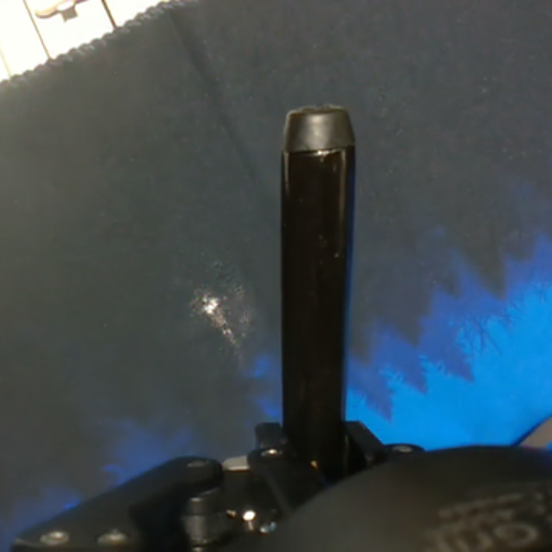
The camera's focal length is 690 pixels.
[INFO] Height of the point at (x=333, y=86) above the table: 0.0 cm
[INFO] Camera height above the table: 40.0 cm
